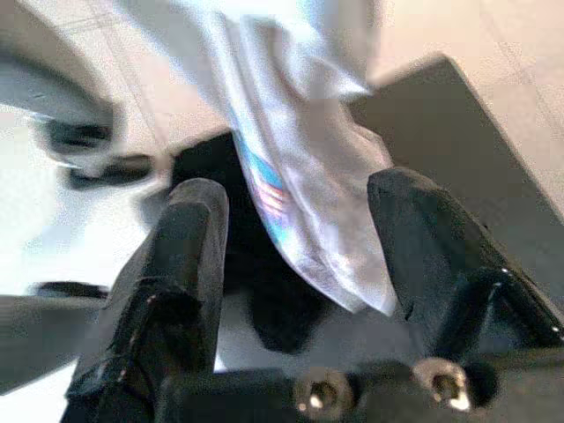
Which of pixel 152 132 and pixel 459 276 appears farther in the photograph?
pixel 152 132

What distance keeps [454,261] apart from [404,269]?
0.018 meters

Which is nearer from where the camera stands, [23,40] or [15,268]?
[23,40]

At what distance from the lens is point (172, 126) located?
824 mm

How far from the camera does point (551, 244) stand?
0.444 meters

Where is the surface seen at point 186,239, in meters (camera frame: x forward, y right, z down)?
(0.067, -0.018, 0.006)

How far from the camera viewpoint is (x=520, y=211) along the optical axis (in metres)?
0.453

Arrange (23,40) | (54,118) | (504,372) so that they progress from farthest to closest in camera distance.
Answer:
(54,118) → (23,40) → (504,372)

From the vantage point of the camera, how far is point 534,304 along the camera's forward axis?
2.39 inches

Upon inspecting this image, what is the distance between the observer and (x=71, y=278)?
28.00 inches

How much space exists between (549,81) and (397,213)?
1.259m

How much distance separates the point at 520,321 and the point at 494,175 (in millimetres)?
474

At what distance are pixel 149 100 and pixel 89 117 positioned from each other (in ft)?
1.405

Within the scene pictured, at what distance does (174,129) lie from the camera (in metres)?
0.823

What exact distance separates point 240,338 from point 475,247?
0.340m

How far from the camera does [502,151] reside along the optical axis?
0.484 meters

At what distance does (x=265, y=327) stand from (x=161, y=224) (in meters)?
0.323

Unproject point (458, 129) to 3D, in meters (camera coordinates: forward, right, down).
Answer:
(0.487, 0.240, -0.104)

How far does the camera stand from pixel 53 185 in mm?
752

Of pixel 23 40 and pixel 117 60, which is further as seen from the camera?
pixel 117 60

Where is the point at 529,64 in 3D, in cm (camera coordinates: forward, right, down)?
(104.4, 71.8, -41.0)

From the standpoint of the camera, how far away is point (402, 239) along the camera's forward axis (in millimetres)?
82

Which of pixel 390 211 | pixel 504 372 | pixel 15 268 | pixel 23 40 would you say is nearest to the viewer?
pixel 504 372
